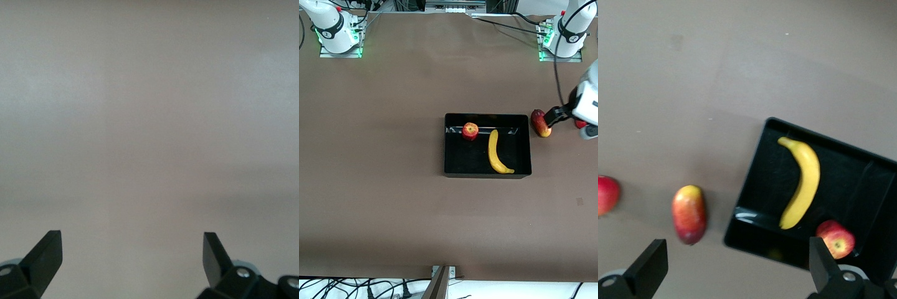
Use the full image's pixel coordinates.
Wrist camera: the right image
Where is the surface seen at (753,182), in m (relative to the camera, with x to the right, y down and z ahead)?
(0.014, 0.069, 0.505)

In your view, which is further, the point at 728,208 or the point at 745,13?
the point at 728,208

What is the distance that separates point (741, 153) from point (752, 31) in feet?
0.786

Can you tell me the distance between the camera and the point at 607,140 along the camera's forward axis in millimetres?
493

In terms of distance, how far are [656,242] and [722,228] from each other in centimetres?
39.4

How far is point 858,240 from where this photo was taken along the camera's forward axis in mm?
526

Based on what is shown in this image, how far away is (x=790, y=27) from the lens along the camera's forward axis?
46.2cm

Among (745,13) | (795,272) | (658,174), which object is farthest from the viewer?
(795,272)

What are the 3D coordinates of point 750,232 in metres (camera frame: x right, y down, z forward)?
(0.007, 0.169, 0.490)

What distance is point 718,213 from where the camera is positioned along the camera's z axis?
515 millimetres

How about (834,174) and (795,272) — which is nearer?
(834,174)

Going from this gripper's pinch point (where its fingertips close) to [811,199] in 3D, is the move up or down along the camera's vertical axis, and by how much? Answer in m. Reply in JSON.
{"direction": "down", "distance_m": 0.034}

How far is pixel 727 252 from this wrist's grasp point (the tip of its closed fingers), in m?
0.401

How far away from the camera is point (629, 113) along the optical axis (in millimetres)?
485

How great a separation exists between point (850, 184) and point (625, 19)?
55.3 centimetres

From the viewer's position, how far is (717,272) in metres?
0.535

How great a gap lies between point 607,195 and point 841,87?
499 millimetres

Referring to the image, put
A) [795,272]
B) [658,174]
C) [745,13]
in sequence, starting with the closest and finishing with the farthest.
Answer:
[745,13], [658,174], [795,272]

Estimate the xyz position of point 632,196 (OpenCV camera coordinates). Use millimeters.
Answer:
(-240, 99, 509)

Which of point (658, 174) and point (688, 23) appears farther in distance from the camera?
point (658, 174)

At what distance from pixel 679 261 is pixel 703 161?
0.233 meters

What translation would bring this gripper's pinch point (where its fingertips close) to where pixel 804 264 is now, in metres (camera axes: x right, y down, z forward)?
(0.112, 0.152, 0.279)

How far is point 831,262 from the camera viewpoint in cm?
11.6

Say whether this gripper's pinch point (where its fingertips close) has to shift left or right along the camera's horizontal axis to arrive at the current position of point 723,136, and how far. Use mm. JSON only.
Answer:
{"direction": "left", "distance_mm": 43}

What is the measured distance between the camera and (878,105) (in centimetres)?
48.3

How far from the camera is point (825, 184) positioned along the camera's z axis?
0.507 m

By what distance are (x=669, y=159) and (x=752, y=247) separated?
240mm
